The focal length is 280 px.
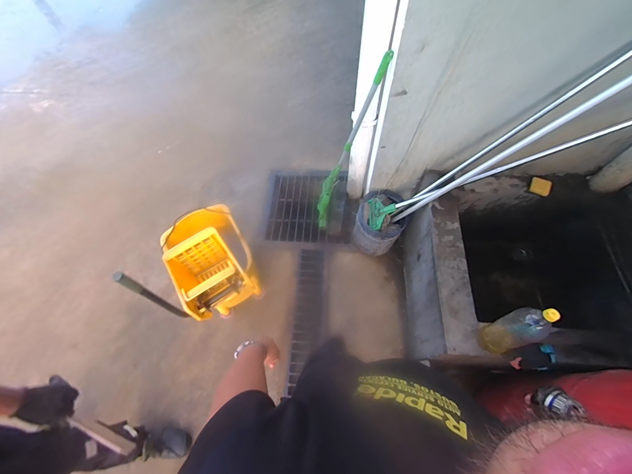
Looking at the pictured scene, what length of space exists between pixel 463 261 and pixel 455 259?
3.6 centimetres

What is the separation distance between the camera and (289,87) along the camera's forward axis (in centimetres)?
238.4

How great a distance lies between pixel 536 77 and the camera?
94.1cm

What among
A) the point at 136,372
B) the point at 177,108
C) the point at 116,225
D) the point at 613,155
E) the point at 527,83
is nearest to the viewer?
the point at 527,83

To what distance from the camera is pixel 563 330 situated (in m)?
0.970

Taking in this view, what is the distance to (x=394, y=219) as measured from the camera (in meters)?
1.451

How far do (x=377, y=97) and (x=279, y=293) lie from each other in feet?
3.652

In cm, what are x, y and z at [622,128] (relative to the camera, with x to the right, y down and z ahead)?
(113.4, -40.1, 103.1)

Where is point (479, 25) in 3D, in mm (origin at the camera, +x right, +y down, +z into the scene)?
(461, -596, 784)

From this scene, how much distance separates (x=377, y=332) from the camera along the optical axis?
1528 millimetres

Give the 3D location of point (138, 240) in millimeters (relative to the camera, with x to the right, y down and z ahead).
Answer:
(-1195, 22, 1852)

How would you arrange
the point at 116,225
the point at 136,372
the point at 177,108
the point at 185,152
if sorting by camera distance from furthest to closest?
1. the point at 177,108
2. the point at 185,152
3. the point at 116,225
4. the point at 136,372

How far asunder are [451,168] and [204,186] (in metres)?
1.607

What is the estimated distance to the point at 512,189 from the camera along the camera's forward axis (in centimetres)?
127.3

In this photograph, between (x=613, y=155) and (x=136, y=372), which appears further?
(x=136, y=372)

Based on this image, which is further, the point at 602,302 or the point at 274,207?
the point at 274,207

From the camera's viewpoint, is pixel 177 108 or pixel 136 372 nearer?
pixel 136 372

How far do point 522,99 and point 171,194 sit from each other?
6.749 feet

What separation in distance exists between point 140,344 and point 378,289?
1.387 meters

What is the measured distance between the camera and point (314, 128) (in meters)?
2.240

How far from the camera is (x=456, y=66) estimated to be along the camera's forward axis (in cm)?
88.7

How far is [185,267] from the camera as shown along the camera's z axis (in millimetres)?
1138

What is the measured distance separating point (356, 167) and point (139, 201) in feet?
5.079
